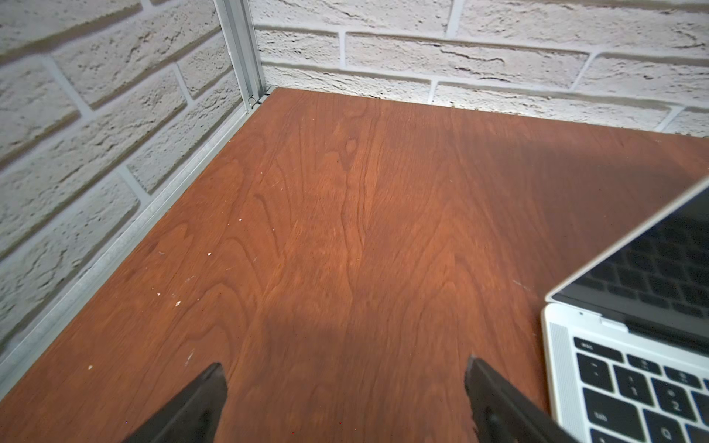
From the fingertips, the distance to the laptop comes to 18.8 centimetres.
